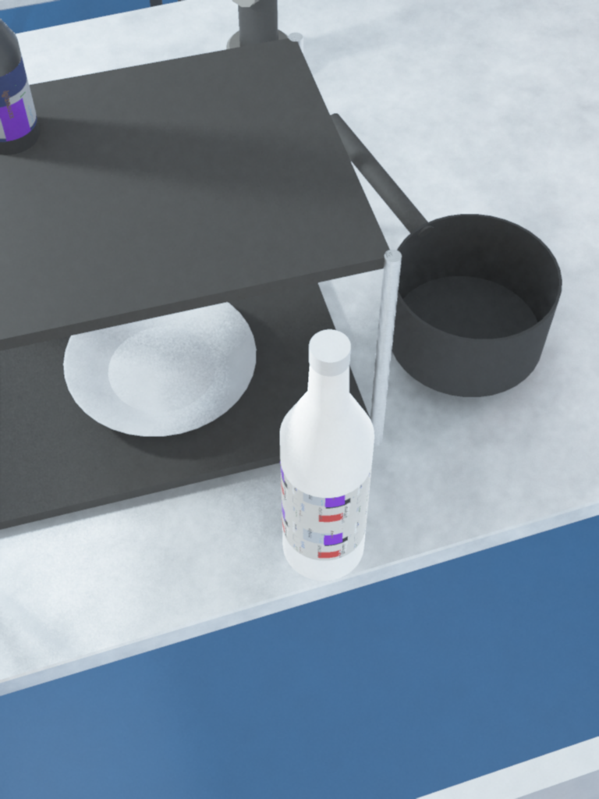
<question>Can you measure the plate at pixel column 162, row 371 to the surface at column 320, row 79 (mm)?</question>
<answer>507 millimeters</answer>
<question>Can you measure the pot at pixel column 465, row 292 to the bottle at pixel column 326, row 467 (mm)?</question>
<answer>422 millimeters</answer>
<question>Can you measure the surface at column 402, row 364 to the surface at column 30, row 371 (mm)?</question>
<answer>384 millimeters</answer>
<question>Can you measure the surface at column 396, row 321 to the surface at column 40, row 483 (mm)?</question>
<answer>385 millimeters</answer>
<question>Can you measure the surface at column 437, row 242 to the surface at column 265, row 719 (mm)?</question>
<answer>853 millimeters</answer>
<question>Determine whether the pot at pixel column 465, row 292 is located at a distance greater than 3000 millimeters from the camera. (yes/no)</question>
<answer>No</answer>
